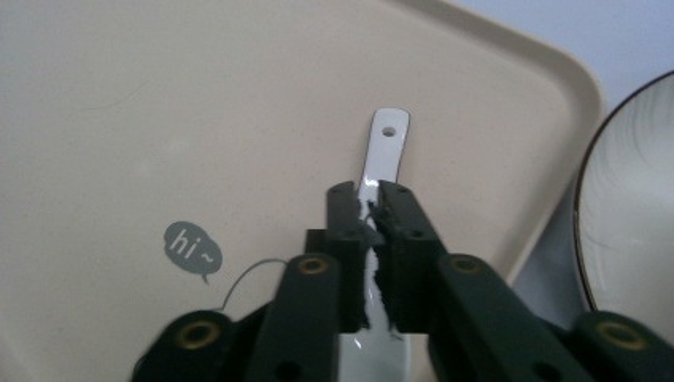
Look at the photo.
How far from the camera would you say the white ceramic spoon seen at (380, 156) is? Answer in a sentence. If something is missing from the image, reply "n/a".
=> Seen from the camera, the white ceramic spoon seen at (380, 156) lies at a depth of 158mm.
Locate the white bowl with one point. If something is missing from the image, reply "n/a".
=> (636, 207)
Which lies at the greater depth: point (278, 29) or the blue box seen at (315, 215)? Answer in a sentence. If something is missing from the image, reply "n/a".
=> n/a
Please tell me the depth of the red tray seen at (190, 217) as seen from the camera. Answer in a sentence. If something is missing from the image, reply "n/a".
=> n/a
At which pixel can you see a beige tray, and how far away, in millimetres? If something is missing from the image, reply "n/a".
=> (159, 120), 184mm
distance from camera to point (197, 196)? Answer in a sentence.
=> The camera is separated from point (197, 196) by 164mm.
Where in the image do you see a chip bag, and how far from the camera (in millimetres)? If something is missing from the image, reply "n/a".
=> n/a
